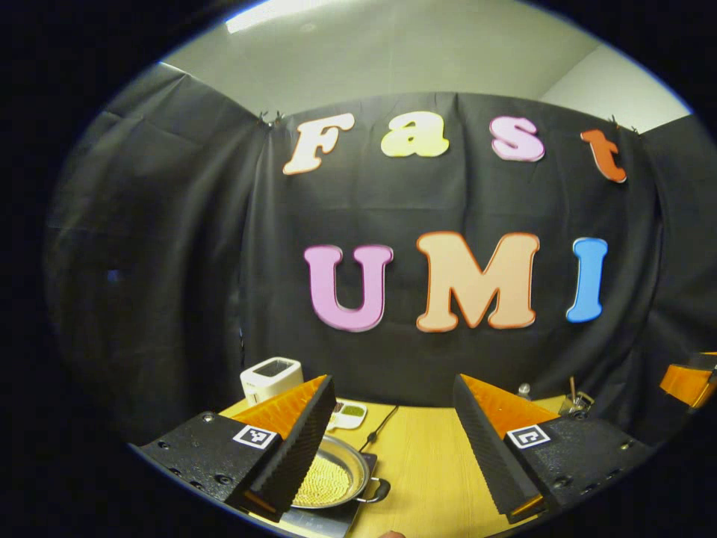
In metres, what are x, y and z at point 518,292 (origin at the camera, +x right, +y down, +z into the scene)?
(0.447, 0.075, 0.559)

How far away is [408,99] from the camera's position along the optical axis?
2.273 feet

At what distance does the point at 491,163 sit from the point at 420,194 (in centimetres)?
26.7

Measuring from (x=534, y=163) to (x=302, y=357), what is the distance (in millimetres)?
1122

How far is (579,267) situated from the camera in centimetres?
49.5

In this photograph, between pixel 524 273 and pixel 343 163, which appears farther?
pixel 343 163

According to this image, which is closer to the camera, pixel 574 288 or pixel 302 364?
pixel 574 288

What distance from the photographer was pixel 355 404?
0.682 m

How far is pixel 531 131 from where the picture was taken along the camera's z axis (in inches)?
21.28

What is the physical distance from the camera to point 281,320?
84.3 centimetres

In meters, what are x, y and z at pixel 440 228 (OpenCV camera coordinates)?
(0.228, -0.133, 0.637)

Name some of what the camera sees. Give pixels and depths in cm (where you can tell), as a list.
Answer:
- black induction cooktop (324, 524)
- steel pot (335, 479)
- black cable (372, 436)
- white toaster (270, 378): 60.4 cm

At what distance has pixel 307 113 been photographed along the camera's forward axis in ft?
2.802

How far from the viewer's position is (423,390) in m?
0.655

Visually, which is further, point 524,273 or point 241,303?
point 241,303

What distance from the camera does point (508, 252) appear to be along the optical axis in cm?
57.0

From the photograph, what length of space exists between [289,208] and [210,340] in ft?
2.119

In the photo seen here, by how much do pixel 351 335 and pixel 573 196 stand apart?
0.908 m
